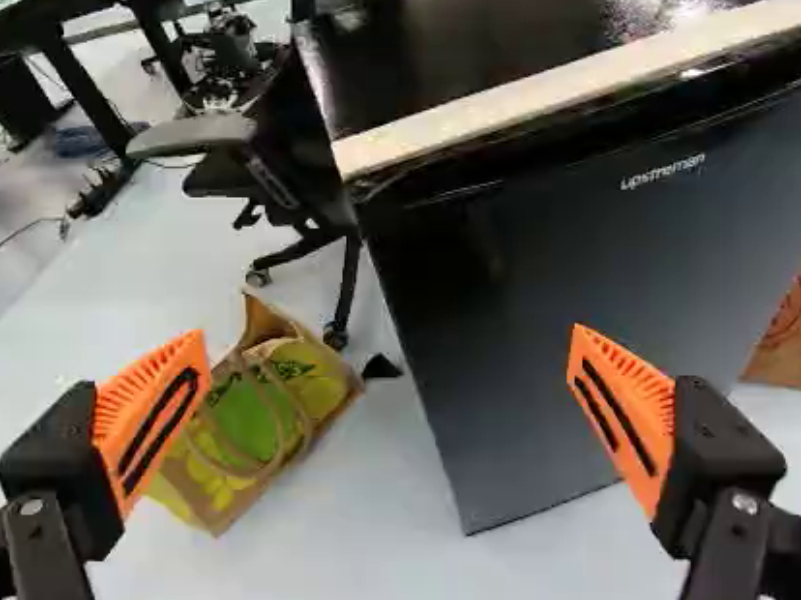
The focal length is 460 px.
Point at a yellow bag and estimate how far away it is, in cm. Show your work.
Location: (281, 384)
Endpoints: (209, 530), (308, 331)
Size in the image = sqrt((308 - 209)^2 + (530 - 331)^2) = 222 px
Real size: about 46.1 cm
Distance = focal length * real size / size in the image = 460 * 46.1 / 222 = 95.5 cm
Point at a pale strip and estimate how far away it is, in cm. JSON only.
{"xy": [496, 109], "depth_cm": 34.1}
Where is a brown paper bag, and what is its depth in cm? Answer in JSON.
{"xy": [794, 351], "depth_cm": 85.3}
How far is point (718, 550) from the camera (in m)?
0.094
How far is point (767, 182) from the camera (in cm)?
39.2
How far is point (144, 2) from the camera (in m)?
2.063
